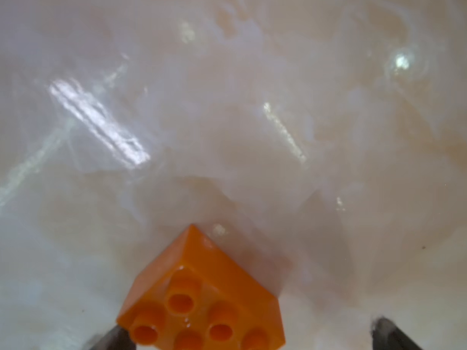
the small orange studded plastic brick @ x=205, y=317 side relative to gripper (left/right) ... left
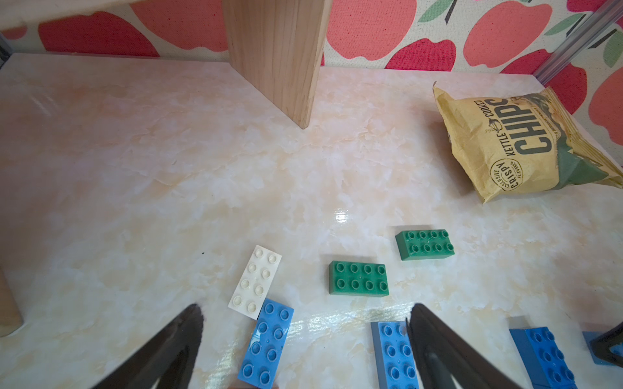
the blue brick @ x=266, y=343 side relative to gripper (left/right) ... left
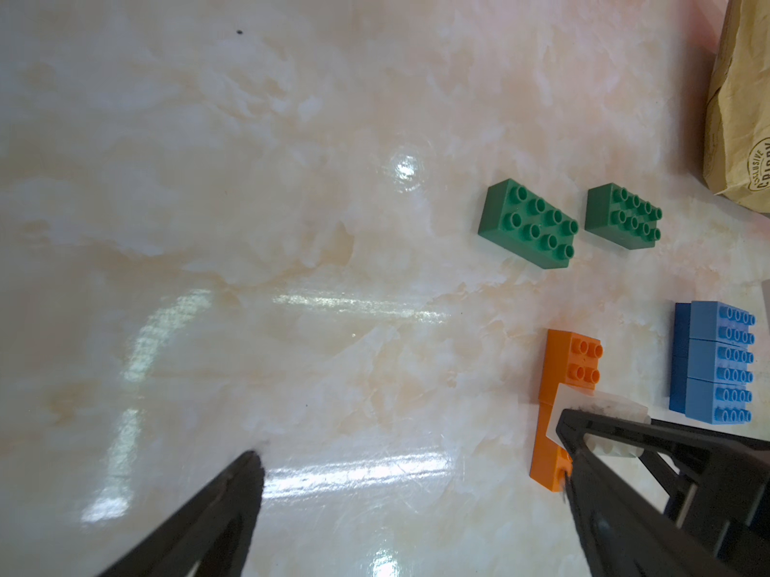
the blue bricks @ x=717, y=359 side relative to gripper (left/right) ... right
